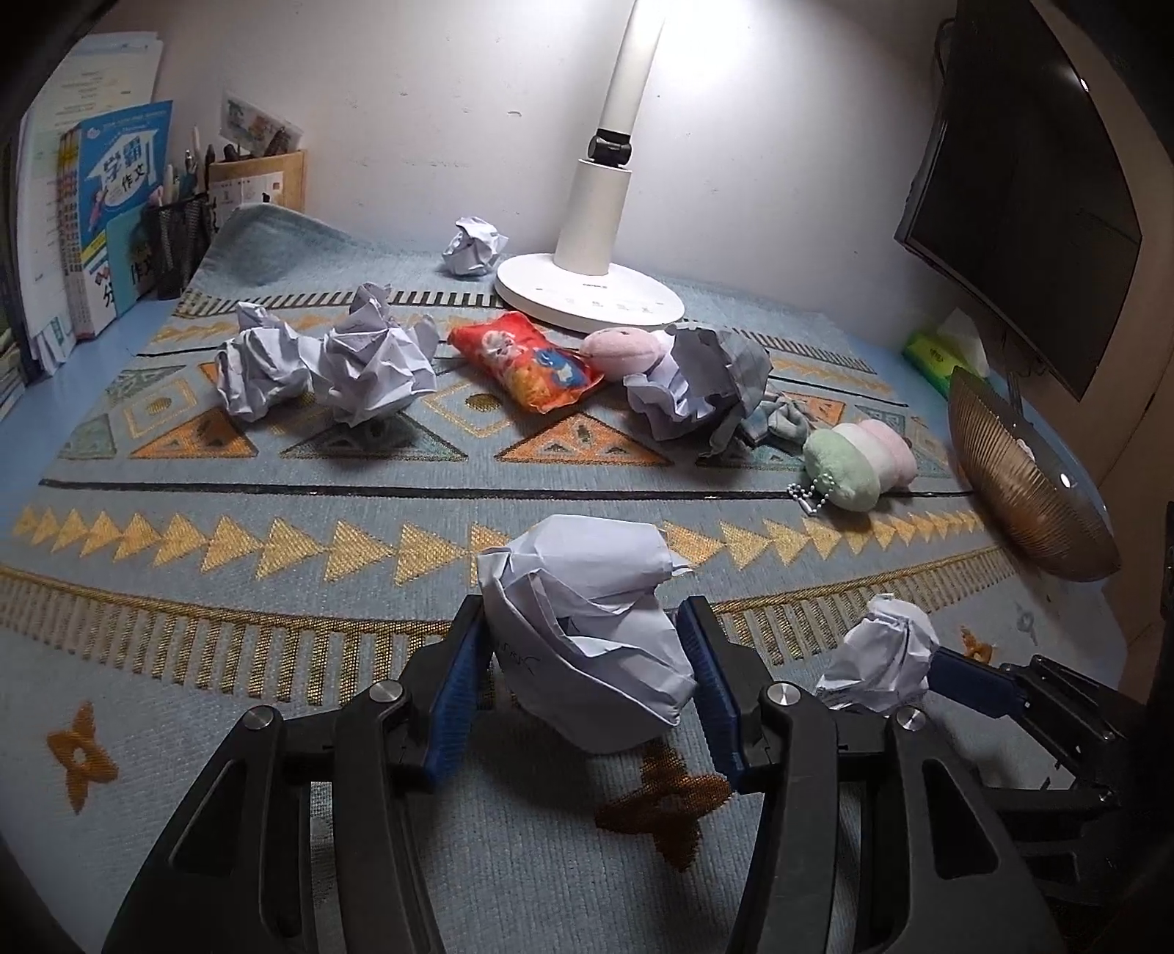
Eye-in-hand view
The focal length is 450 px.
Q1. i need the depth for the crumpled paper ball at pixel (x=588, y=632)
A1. 0.094 m

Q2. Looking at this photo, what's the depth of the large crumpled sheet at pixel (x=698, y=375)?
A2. 0.190 m

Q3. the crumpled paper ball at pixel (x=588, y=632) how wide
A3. 0.041 m

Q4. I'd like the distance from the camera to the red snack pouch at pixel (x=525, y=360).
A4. 0.208 m

